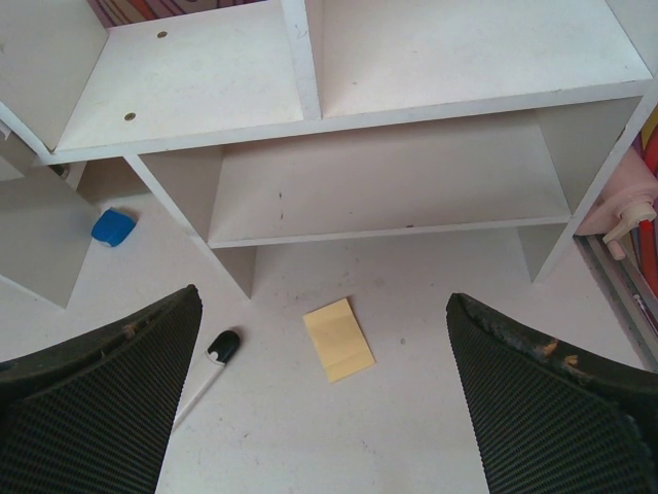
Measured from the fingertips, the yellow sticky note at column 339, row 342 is 28.6 centimetres away.
